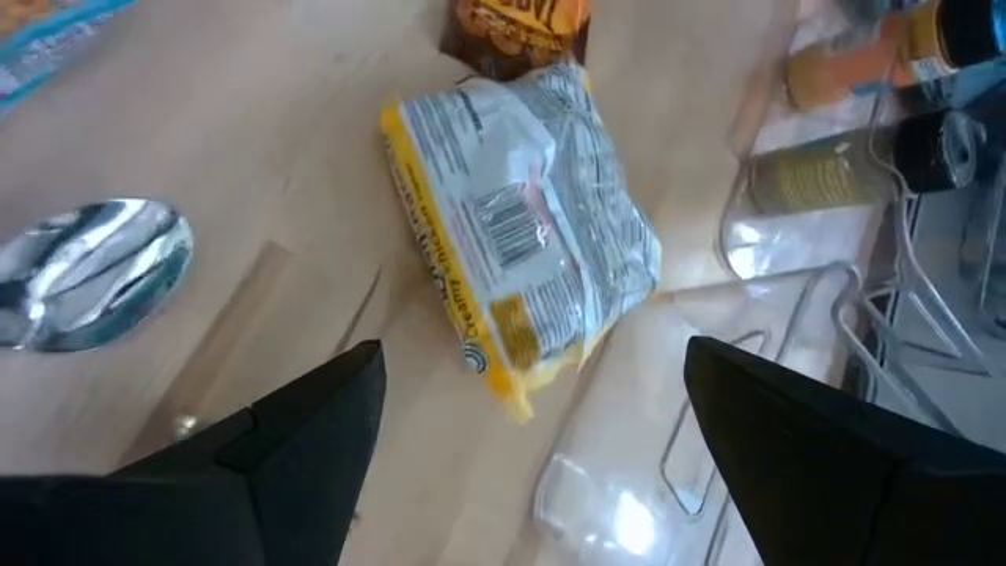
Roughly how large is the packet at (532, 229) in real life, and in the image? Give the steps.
Real span ≈ 12.8 cm
Opposite edges: (471, 80), (585, 357)
Apparent span = sqrt((585 - 471)^2 + (357 - 80)^2) = 300 px
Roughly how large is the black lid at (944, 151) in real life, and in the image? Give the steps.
Real span ≈ 4.1 cm
Opposite edges: (893, 151), (975, 151)
Apparent span = 975 - 893 = 82 px
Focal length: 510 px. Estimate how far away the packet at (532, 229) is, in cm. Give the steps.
Distance = focal length * real span / apparent span = 510 * 12.8 / 300 = 21.8 cm
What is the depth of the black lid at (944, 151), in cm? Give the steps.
Distance = focal length * real span / apparent span = 510 * 4.1 / 82 = 25.5 cm
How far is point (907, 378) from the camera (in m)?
0.426
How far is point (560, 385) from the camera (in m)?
0.261
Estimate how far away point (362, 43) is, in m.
0.214
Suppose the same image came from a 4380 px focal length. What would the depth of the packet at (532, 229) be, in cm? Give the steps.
Distance = focal length * real span / apparent span = 4380 * 12.8 / 300 = 186.9 cm
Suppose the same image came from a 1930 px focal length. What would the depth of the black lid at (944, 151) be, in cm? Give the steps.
Distance = focal length * real span / apparent span = 1930 * 4.1 / 82 = 96.5 cm
